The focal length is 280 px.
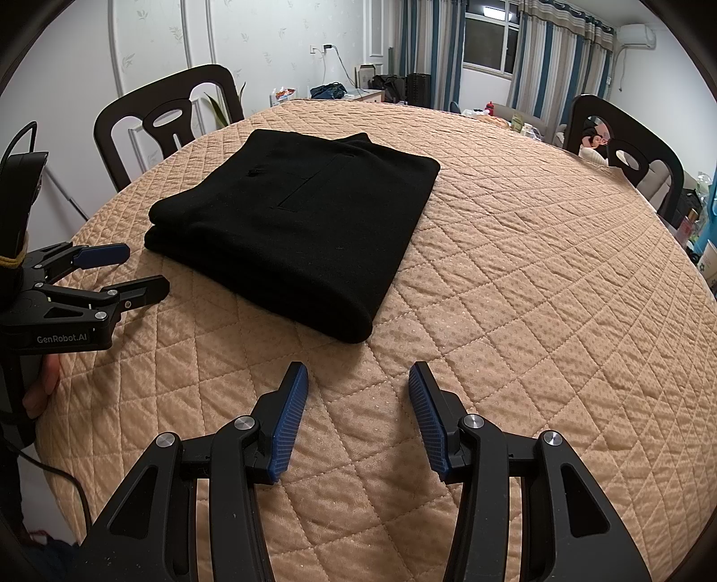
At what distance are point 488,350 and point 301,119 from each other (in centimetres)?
49.6

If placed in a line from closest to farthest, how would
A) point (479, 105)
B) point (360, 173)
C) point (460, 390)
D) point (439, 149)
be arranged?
1. point (460, 390)
2. point (360, 173)
3. point (439, 149)
4. point (479, 105)

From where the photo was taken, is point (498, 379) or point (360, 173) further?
point (360, 173)

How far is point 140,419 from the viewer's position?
0.347ft

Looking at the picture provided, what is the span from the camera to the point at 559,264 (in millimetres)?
176

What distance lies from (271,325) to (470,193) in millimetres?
215

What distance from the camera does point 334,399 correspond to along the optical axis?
0.395ft

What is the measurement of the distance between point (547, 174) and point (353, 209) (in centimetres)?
33.0

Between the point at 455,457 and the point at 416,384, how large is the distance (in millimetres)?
43

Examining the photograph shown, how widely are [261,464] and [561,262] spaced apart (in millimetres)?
238

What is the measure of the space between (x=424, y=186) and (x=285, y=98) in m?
1.905

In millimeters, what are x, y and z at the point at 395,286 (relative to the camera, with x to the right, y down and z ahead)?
(23, -7, 162)

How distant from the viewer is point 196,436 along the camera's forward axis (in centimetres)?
10.5

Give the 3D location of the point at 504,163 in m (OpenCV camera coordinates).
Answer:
(0.201, -0.184, 0.302)

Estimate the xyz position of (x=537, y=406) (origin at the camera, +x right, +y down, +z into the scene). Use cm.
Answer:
(9.3, 5.5, 11.1)

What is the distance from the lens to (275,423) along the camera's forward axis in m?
0.078

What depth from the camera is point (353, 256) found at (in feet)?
0.473

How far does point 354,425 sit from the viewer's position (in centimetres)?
11.2

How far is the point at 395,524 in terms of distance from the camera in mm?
83

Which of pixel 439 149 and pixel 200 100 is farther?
pixel 200 100

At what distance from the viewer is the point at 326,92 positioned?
182.4cm

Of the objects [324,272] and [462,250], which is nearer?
[324,272]

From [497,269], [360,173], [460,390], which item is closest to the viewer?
[460,390]
